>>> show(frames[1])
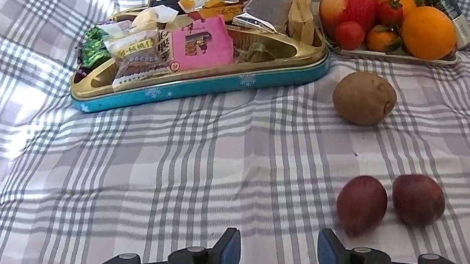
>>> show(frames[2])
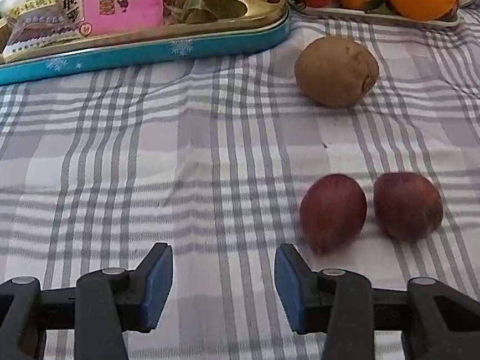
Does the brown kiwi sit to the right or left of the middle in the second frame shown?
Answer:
Right.
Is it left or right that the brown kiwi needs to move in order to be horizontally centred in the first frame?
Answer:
Left.
